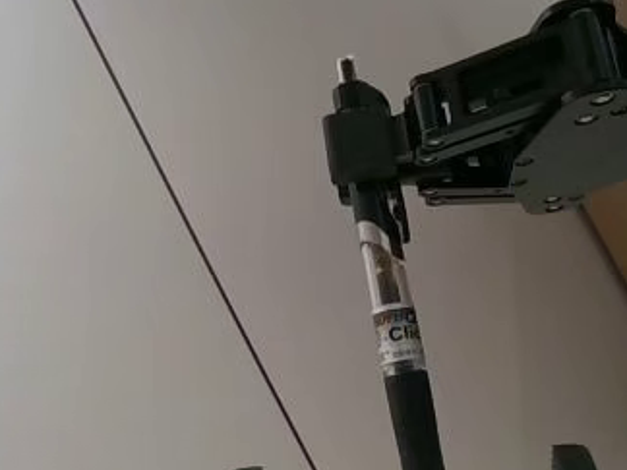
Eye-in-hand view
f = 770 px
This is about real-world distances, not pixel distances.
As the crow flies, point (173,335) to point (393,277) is 41 cm.
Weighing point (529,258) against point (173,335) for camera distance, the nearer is point (173,335).
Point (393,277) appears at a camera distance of 21 cm.
